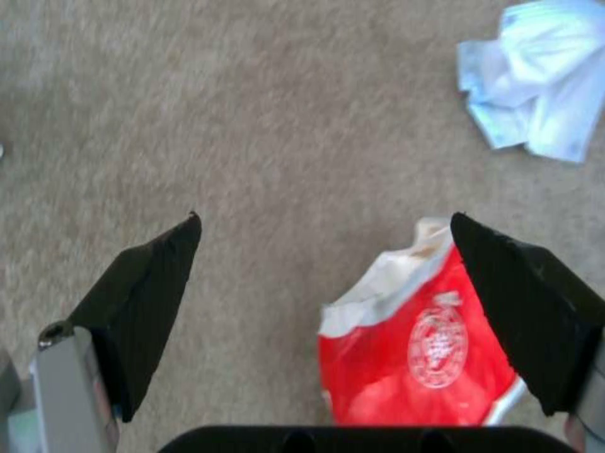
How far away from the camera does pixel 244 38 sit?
0.984 feet

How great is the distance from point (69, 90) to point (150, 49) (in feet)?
0.242

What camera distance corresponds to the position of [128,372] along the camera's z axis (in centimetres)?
7.5

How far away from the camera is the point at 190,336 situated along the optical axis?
223mm

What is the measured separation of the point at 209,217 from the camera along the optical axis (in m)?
0.249

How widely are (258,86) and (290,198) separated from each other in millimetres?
90

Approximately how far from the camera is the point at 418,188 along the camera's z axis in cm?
26.8

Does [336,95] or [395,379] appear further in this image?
[336,95]

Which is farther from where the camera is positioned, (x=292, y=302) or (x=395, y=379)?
(x=292, y=302)

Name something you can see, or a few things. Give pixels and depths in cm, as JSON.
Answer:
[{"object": "red paper cup", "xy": [418, 358], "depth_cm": 19.7}]

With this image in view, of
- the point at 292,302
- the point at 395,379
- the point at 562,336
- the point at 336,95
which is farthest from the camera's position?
the point at 336,95

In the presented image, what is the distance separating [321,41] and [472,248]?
0.248 metres

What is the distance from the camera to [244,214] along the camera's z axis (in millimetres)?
251

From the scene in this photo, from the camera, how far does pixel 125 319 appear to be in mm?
74

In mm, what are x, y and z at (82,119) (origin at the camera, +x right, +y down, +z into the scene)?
(-189, -68, 263)

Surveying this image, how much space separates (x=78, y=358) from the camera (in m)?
0.063

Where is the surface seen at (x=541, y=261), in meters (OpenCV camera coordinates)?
(0.068, 0.008, 0.086)

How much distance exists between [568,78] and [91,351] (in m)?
0.347
